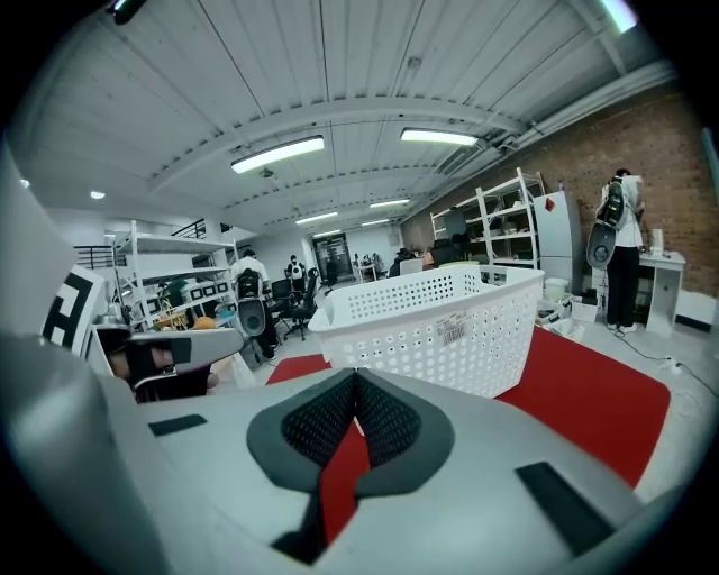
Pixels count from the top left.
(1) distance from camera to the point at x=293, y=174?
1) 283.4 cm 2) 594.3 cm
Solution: 1) 283.4 cm
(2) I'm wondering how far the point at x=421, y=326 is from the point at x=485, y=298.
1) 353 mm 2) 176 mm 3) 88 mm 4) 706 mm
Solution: 3) 88 mm
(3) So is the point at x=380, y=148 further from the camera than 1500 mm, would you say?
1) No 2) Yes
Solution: 2) Yes
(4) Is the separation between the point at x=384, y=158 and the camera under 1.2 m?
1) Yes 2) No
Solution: 2) No
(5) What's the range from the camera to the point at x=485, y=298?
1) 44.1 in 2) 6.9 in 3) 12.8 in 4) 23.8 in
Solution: 2) 6.9 in
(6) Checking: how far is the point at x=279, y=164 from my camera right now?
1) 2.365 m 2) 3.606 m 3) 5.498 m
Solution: 1) 2.365 m
